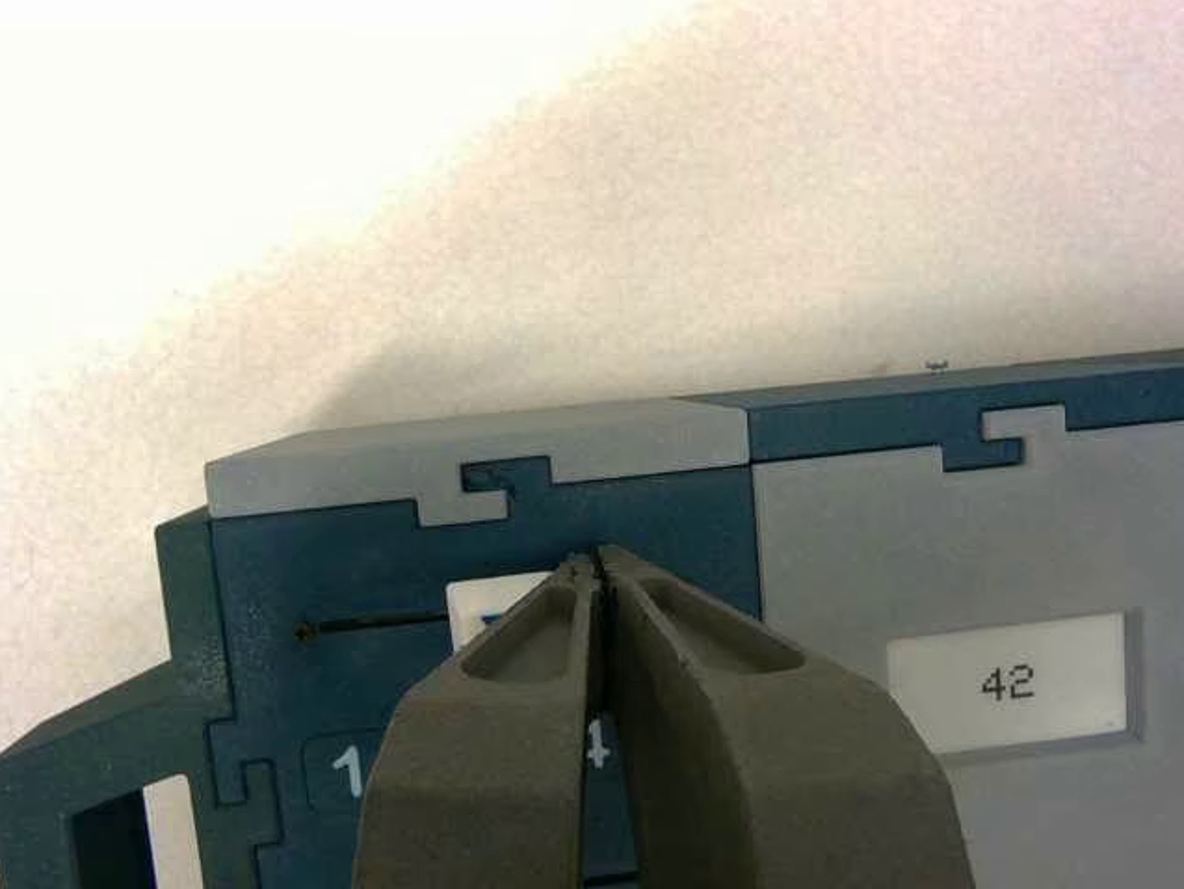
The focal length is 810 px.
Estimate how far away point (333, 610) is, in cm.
14.6
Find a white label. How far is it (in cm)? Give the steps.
Pixel: (1012, 685)
Edges: (1003, 628), (1017, 744)
Span in the image = sqrt((1017 - 1003)^2 + (744 - 628)^2) = 117 px
Actual span ≈ 2.4 cm
Depth = focal length * actual span / span in the image = 810 * 2.4 / 117 = 16.6 cm
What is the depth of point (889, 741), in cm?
7.5
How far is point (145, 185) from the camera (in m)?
0.221
